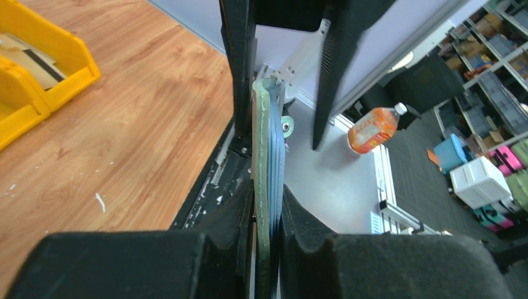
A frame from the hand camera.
Distance from the claw tips to the yellow bin located at [22, 96] is estimated at 17.3 inches.
